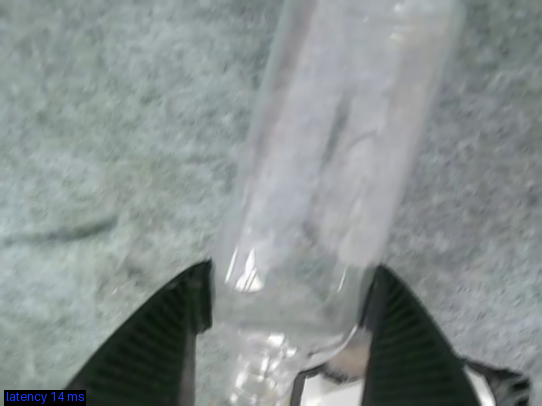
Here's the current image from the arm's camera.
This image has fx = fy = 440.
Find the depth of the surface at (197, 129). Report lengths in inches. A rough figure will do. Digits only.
7
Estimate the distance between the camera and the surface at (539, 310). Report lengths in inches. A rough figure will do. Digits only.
8
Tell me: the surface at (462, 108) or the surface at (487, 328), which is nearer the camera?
surface at (462, 108)
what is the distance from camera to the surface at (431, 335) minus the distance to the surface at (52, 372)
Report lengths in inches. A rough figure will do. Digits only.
-5
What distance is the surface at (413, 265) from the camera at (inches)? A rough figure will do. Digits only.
8
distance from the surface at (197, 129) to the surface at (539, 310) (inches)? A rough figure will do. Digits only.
7
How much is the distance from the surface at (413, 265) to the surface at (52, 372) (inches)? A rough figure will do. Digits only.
8
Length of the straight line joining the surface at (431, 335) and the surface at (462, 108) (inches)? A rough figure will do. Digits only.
4
